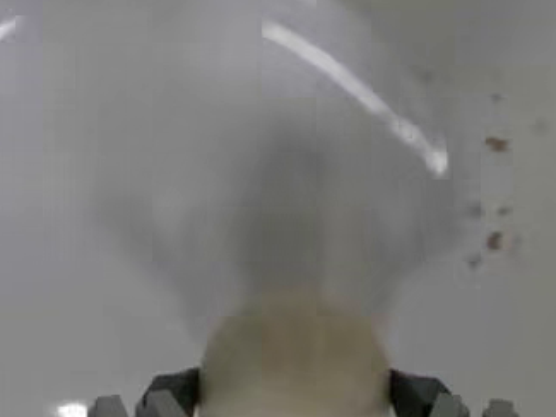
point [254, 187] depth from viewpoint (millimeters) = 300
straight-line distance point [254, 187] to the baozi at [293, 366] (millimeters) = 109
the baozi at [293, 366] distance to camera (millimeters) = 223
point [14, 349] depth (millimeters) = 267
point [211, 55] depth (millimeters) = 300
